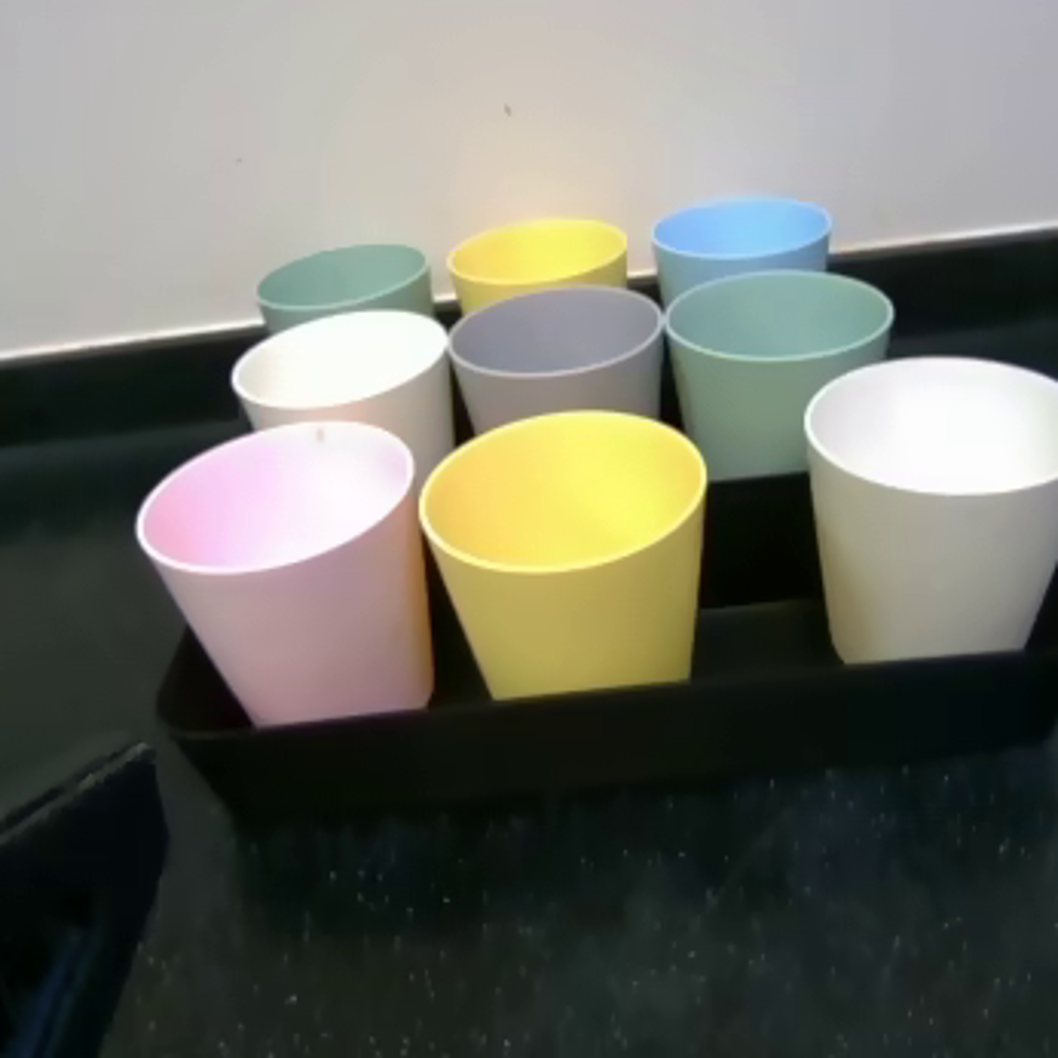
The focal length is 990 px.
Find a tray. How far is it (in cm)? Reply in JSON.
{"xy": [634, 735], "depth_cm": 27.7}
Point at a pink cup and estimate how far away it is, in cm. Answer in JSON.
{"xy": [282, 573], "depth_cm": 24.7}
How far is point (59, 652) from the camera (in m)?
0.374
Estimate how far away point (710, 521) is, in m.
0.336
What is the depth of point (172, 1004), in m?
0.247
